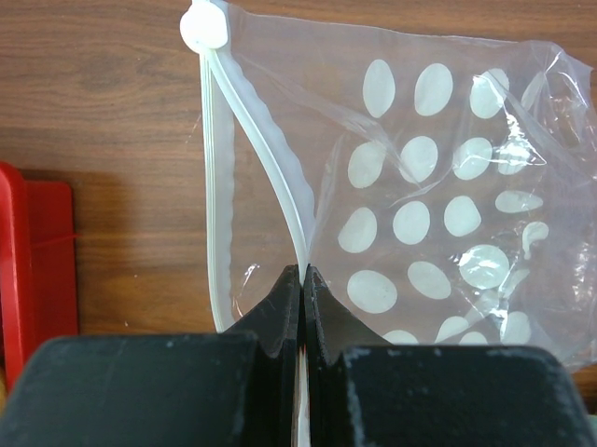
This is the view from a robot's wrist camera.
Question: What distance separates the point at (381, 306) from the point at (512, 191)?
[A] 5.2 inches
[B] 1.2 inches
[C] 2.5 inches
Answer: A

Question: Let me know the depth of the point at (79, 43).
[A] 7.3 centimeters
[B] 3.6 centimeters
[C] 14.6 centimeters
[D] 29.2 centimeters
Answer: D

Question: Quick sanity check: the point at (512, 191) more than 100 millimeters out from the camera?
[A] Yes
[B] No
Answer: A

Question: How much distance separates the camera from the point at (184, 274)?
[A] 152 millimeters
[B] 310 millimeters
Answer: B

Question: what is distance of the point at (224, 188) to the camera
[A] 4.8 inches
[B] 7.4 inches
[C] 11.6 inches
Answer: C

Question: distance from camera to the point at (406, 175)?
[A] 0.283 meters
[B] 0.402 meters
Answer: A

